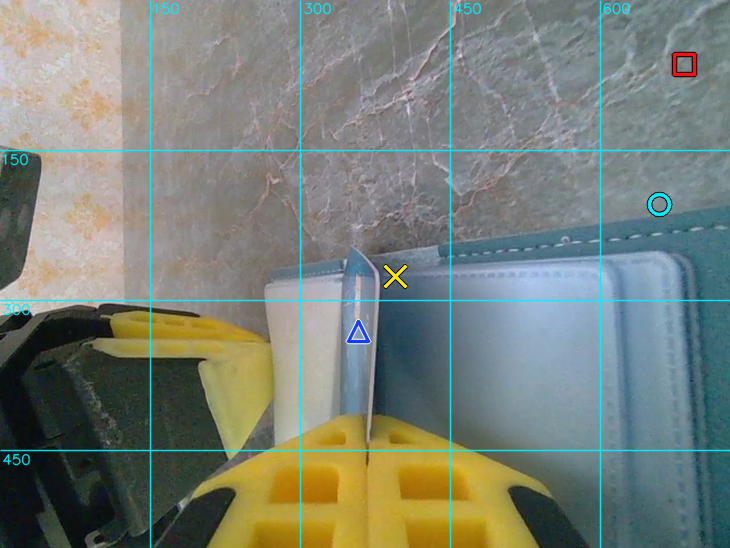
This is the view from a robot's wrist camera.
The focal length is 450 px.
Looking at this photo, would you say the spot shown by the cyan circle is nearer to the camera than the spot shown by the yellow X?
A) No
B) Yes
B

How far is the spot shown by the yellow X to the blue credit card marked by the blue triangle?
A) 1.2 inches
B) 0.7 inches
B

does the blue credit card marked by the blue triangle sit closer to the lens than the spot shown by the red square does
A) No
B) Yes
A

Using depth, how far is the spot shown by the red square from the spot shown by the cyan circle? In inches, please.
0.8 inches.

